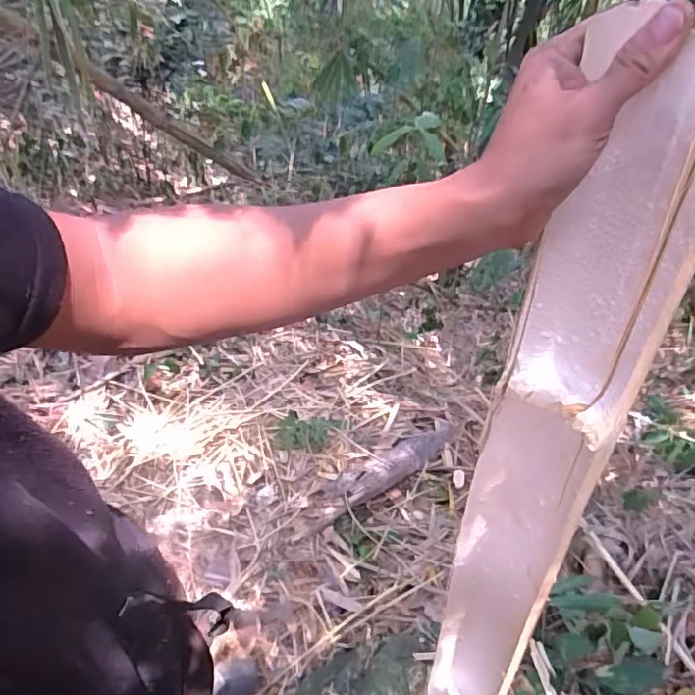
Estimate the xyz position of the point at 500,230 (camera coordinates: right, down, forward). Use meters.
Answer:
(0.088, -0.066, 0.323)

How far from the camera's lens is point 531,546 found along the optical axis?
1.490 feet

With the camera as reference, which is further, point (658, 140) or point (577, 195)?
point (577, 195)

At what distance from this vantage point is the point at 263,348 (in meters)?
1.982

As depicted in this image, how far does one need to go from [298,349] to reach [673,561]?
1.314m

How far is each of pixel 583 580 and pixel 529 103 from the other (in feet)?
3.519

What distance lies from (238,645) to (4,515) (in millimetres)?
1181

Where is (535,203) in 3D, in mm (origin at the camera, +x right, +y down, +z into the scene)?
(102, -77, 308)

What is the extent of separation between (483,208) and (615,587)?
1.284 m

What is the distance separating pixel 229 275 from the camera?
0.328 m

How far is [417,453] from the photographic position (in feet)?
5.324

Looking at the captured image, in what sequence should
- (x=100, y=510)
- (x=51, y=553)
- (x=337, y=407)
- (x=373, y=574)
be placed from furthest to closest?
1. (x=337, y=407)
2. (x=373, y=574)
3. (x=100, y=510)
4. (x=51, y=553)

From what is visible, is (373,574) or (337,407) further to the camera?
(337,407)

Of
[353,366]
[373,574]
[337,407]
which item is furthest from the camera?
[353,366]

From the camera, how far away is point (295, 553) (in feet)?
4.683

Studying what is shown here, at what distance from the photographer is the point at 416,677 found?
95.3 centimetres

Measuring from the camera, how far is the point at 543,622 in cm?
118.6

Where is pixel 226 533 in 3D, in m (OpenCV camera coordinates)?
(-0.334, 0.516, 1.469)

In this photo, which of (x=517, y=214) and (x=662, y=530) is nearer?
(x=517, y=214)

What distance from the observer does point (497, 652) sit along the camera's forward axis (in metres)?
0.533

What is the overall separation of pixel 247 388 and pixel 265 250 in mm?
1538

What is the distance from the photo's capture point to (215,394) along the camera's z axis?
179.9 cm

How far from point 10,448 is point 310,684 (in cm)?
109.4
